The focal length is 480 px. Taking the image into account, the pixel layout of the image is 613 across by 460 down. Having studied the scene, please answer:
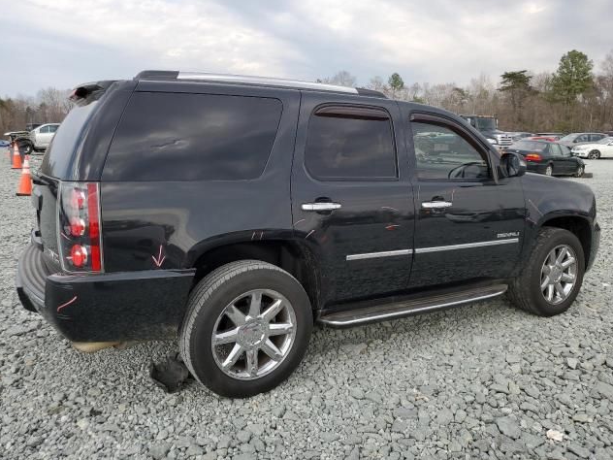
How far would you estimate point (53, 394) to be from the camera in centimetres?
288

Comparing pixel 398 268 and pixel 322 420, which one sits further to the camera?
pixel 398 268

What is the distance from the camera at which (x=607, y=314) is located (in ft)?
14.0

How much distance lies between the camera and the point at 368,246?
3151 millimetres

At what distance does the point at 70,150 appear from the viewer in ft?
8.62

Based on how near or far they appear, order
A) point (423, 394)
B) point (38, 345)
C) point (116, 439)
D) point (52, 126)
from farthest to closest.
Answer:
point (52, 126) → point (38, 345) → point (423, 394) → point (116, 439)

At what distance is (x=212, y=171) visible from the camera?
2.75 m

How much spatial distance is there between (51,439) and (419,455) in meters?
1.87

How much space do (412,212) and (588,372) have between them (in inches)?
62.8

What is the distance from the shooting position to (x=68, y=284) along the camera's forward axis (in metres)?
2.45

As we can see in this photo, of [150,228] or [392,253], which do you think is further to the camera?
[392,253]

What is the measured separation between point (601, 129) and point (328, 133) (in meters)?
71.6

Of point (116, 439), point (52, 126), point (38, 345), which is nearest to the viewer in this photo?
point (116, 439)

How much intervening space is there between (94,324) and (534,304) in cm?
341

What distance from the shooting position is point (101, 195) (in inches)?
96.8

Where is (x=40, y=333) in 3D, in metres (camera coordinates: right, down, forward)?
(-2.03, 0.79, 3.69)

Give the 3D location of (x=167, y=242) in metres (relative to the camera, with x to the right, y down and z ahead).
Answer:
(-0.74, 0.06, 2.58)

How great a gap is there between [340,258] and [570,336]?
2.13 meters

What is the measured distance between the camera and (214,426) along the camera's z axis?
2.63 meters

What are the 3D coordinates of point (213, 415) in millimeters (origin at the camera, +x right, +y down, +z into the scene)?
(-520, 1044, 2724)

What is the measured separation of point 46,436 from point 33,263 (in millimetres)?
1105

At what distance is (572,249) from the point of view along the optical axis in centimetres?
426

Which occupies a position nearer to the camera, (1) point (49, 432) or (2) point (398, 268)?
(1) point (49, 432)
